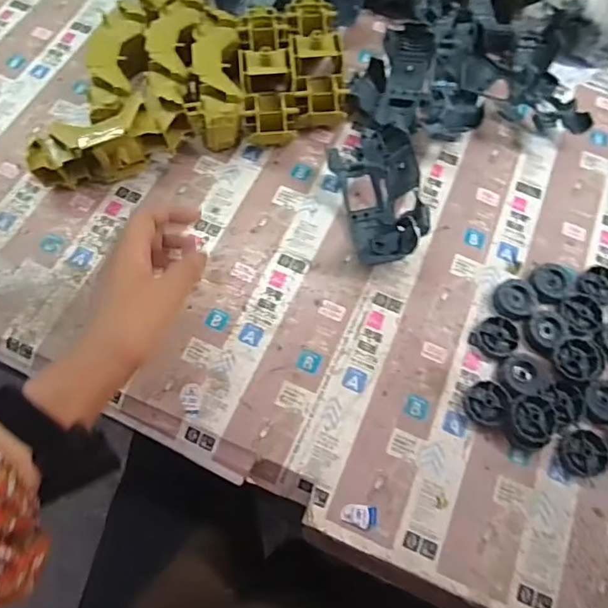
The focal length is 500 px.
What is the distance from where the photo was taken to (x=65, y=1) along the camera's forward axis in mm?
643

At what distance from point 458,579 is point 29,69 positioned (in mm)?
701

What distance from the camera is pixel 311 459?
1.402ft

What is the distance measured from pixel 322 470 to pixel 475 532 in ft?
0.441

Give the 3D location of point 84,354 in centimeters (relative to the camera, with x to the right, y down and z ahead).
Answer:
(-13.5, 3.1, 30.4)

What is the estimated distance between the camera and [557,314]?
19.38 inches

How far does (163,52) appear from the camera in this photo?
0.536m

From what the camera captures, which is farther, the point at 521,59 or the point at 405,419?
the point at 521,59

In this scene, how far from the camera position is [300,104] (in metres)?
0.547

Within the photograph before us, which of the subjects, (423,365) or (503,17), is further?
(503,17)

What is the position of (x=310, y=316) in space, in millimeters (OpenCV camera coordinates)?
(6, 12, 479)

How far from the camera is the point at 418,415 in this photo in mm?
450

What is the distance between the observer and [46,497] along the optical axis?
12.96 inches

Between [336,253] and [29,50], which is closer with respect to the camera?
[336,253]

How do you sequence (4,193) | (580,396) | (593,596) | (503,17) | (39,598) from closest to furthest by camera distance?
(593,596)
(580,396)
(4,193)
(503,17)
(39,598)

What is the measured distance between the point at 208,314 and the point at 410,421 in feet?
0.683

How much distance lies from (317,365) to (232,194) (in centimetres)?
20.7

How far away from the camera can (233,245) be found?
0.506 m

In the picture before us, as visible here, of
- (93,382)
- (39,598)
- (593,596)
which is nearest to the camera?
(93,382)

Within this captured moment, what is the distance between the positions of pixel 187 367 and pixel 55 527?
0.840 meters

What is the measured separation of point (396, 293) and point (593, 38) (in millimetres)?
378

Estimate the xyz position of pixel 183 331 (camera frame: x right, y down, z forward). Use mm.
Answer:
(-113, 26, 467)

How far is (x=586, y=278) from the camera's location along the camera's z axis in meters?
0.511
